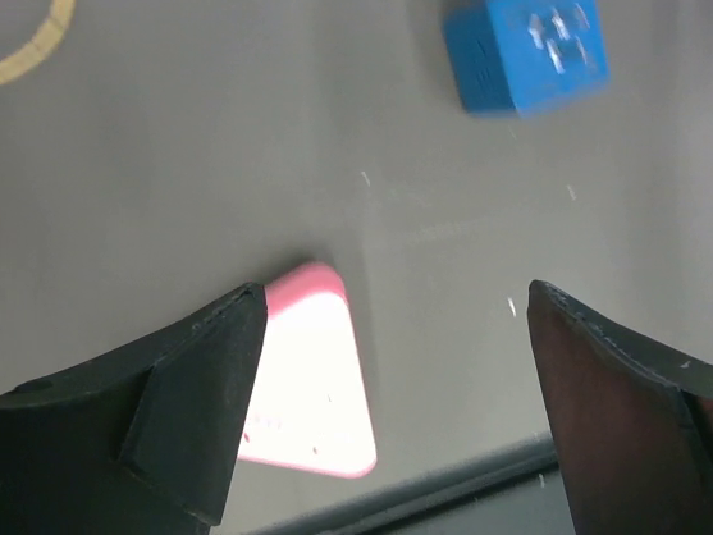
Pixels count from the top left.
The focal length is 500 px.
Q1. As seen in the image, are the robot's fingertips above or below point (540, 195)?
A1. below

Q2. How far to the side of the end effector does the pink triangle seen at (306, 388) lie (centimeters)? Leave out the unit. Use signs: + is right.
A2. -4.8

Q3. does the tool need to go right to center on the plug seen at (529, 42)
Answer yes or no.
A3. yes

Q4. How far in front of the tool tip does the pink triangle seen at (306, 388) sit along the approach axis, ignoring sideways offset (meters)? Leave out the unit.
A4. 0.027

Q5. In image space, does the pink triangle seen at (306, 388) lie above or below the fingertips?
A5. below

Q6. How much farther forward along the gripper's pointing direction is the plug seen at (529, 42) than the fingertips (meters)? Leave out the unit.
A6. 0.147

